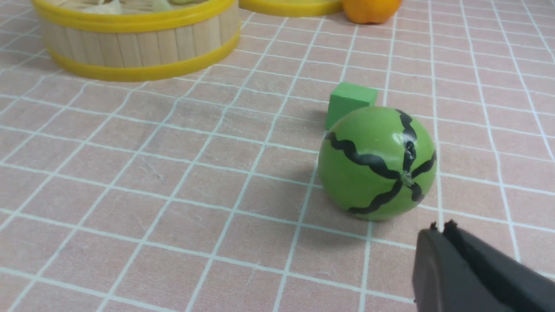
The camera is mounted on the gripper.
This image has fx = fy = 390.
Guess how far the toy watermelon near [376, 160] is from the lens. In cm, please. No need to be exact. 23 cm
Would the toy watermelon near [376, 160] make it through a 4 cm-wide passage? No
